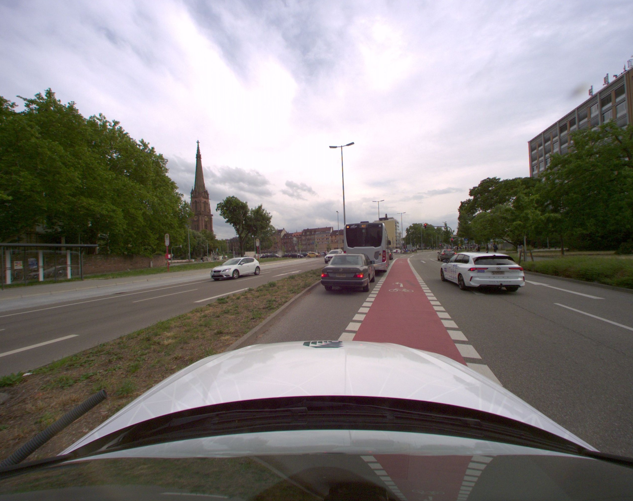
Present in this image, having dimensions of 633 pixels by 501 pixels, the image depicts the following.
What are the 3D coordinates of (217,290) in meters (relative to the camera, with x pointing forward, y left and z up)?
(10.57, 4.32, -1.74)

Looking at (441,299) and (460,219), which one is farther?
(460,219)

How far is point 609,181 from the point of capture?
21829mm

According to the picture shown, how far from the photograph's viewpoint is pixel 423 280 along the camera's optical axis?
465 inches

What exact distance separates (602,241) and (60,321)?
160 feet

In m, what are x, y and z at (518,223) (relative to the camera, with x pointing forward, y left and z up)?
(15.85, -13.51, 1.75)

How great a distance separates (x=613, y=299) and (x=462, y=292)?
370 cm

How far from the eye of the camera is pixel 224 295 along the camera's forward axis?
9.21 meters

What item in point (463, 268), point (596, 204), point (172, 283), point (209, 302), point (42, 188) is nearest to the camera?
point (209, 302)

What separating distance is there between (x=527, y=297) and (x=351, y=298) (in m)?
5.46

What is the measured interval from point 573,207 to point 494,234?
21.9 metres

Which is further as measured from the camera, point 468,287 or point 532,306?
point 468,287

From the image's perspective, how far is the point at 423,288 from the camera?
9.36 m

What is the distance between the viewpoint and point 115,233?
26.7 meters

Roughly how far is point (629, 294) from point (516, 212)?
974 cm

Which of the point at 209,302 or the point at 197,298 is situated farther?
the point at 197,298

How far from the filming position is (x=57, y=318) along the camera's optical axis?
7.08 meters

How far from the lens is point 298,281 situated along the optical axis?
11720 millimetres

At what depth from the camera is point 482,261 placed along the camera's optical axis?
796 cm

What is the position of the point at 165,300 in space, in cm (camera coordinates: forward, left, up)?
(905, 564, -182)

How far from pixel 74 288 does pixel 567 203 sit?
3870cm

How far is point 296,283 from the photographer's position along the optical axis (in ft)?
37.3

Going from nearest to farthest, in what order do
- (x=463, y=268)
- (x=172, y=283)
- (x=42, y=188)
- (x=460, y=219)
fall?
(x=463, y=268)
(x=172, y=283)
(x=42, y=188)
(x=460, y=219)
